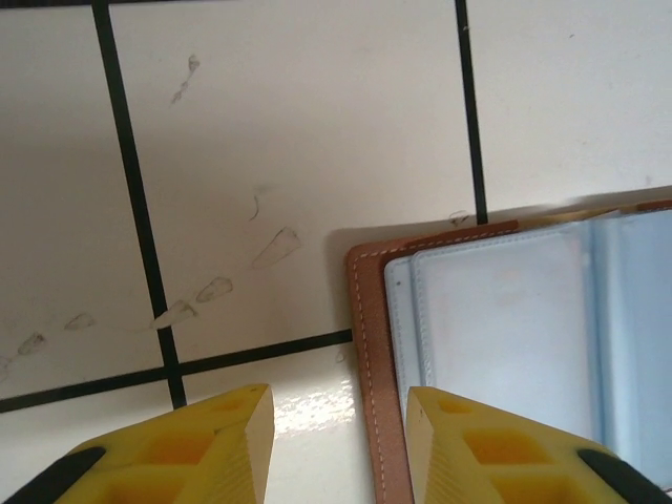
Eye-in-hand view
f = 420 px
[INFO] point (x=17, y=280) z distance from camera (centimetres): 11
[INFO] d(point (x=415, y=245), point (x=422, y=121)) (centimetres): 4
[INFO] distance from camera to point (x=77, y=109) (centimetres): 11
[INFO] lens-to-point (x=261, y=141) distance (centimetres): 12
